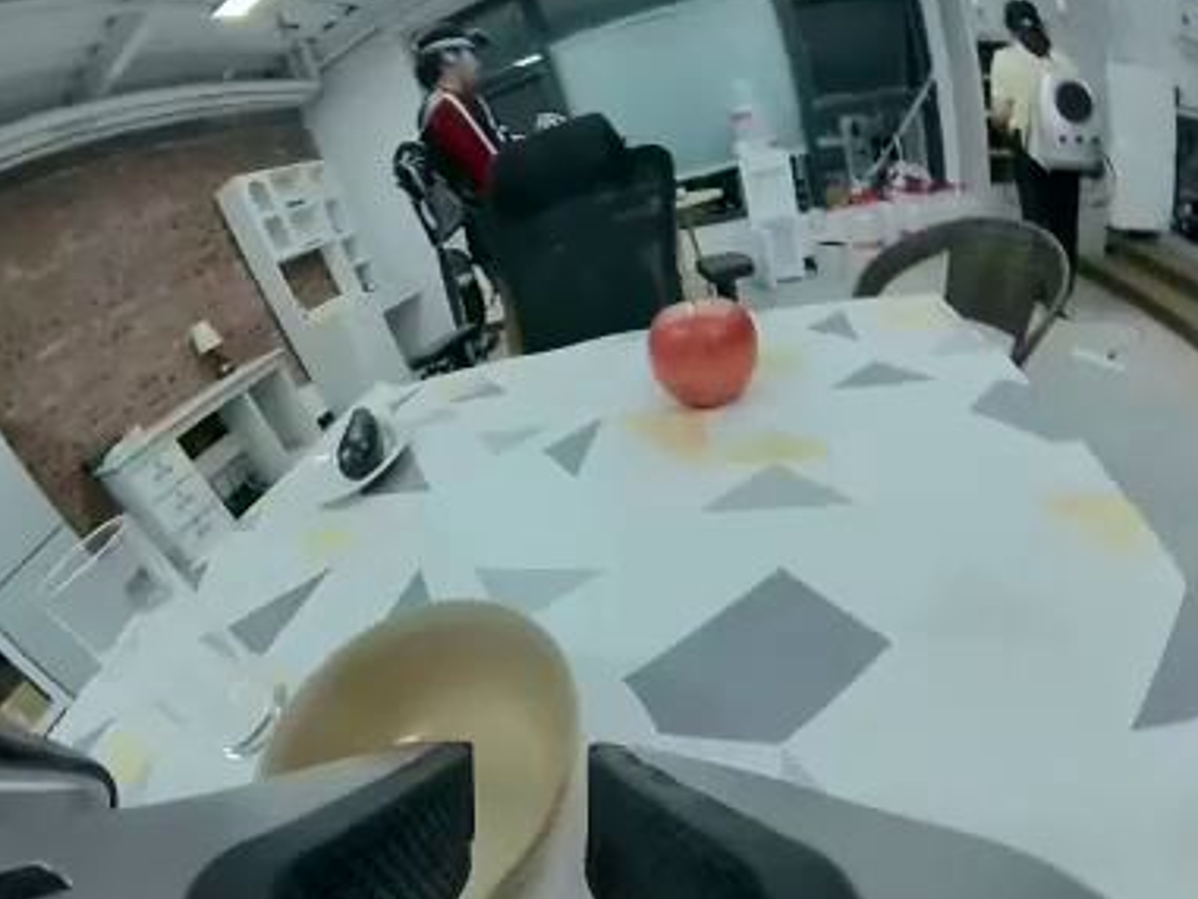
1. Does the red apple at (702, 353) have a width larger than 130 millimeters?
No
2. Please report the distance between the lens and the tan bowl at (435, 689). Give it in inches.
7.0
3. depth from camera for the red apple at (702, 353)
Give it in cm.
30.0
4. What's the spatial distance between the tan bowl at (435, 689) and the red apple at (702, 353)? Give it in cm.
26.3
